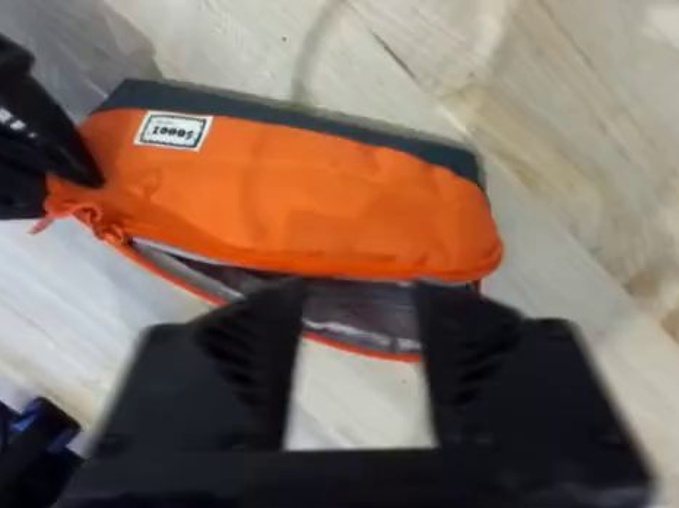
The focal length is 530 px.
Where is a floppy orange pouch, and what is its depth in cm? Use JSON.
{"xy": [259, 191], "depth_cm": 24.4}
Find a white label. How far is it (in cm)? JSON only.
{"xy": [171, 130], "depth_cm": 26.6}
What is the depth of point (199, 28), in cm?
28.5
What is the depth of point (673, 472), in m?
0.36
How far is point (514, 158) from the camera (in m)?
0.28
